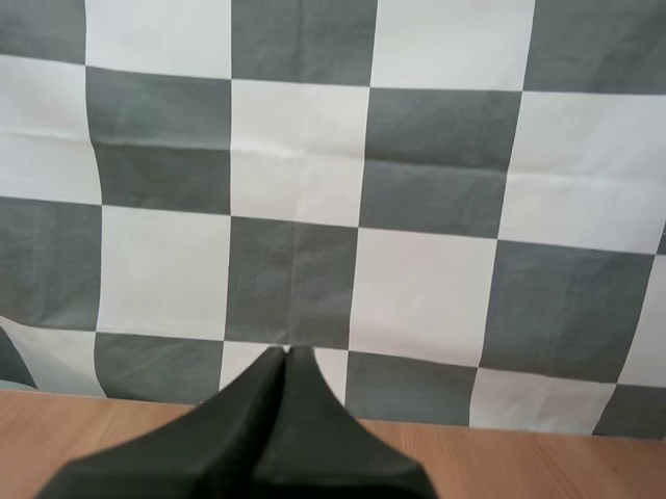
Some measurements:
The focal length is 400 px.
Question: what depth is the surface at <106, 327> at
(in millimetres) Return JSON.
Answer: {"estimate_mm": 496}

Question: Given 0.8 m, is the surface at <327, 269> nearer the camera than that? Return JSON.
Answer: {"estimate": true}

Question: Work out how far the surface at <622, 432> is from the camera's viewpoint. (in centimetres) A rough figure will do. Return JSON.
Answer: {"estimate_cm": 49}

